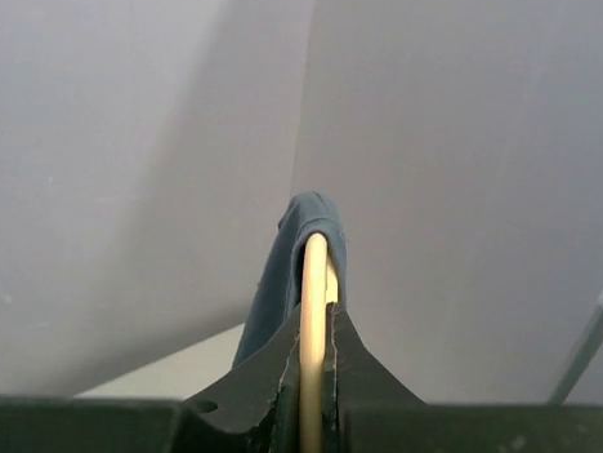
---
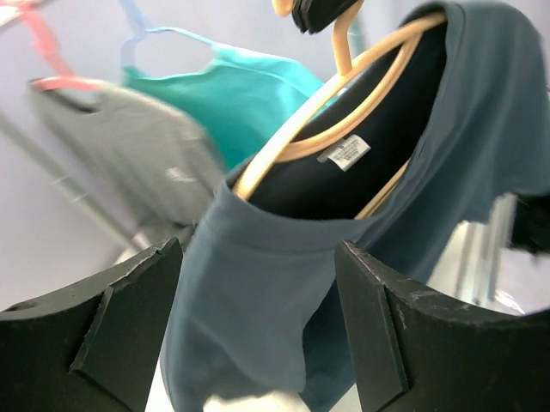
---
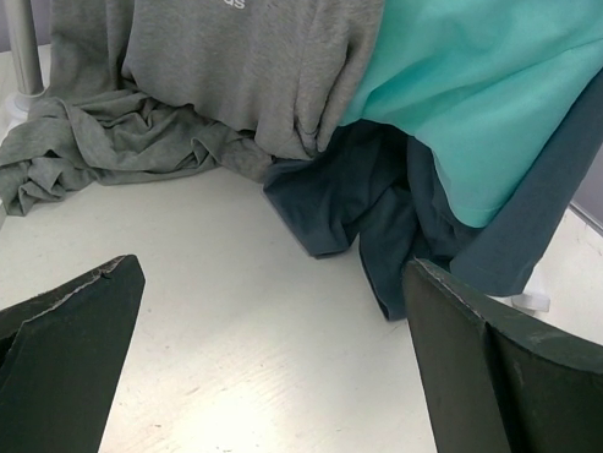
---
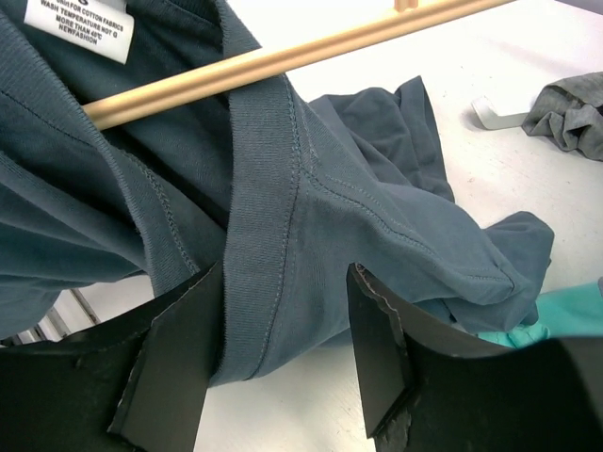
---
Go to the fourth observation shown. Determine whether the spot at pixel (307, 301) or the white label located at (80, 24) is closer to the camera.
The white label located at (80, 24)
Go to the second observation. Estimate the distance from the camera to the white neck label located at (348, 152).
Roughly 21.3 centimeters
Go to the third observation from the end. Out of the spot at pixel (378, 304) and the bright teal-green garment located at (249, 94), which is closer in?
The spot at pixel (378, 304)
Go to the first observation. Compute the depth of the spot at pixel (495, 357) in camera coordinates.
Roughly 74.4 centimeters
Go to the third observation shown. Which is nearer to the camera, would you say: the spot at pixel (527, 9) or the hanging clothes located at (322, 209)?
The spot at pixel (527, 9)
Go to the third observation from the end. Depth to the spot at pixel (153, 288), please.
Roughly 11.8 centimeters
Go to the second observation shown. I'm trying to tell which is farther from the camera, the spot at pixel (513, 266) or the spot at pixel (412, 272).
The spot at pixel (513, 266)
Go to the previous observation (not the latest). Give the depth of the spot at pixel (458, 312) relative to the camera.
Roughly 10.3 centimeters
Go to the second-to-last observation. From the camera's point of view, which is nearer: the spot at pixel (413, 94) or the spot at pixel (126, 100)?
The spot at pixel (413, 94)
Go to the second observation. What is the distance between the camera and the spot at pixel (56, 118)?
Roughly 57.8 centimeters
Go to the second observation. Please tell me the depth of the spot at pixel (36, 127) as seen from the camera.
Roughly 62.7 centimeters
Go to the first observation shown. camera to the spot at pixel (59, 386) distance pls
Roughly 85.3 centimeters
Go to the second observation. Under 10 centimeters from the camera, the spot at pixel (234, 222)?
No
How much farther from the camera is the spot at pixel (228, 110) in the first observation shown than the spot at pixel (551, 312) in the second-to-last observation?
27.9 centimeters
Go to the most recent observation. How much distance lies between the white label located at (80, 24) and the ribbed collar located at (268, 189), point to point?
Roughly 7.4 centimeters
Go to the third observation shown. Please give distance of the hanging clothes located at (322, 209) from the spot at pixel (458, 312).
Roughly 41.5 centimeters
